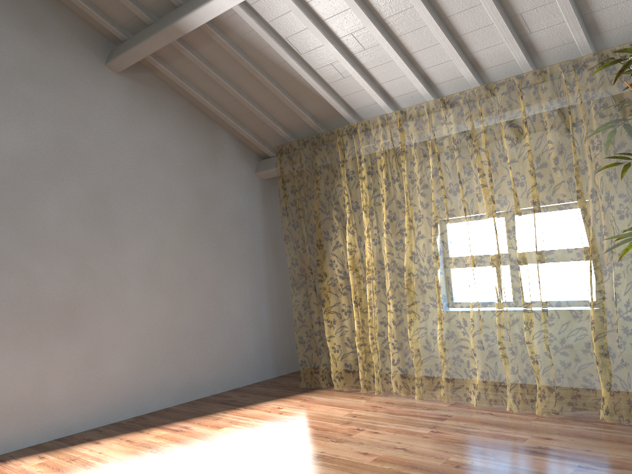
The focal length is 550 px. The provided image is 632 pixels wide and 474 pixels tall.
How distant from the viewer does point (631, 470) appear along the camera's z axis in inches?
115

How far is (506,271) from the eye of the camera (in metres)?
12.2

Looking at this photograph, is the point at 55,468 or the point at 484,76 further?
the point at 484,76

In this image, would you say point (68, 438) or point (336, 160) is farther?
point (336, 160)

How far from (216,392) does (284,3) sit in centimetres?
380

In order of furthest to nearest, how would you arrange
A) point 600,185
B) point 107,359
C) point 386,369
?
point 386,369, point 600,185, point 107,359

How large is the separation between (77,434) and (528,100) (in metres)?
10.5

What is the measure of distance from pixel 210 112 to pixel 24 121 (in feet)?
6.27

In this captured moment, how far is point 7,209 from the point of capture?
171 inches

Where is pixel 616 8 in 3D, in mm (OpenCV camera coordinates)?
(2005, -1523, 3655)

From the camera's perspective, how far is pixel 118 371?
490 cm

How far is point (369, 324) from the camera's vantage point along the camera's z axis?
69.1 feet

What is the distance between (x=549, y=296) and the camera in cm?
1142

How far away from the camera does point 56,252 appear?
15.0 ft

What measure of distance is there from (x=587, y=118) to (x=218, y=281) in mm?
8331

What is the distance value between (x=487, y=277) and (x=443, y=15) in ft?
31.2

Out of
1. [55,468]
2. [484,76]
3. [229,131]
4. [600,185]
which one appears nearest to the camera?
[55,468]

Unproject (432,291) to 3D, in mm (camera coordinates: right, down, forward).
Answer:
(2907, 1358, 13604)

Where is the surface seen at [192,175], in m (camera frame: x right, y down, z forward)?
(-1.29, -0.64, 5.71)

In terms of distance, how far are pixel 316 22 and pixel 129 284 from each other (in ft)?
9.31

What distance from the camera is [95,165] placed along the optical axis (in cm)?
492

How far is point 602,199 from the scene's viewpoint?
394 inches

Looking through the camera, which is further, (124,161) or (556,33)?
(124,161)
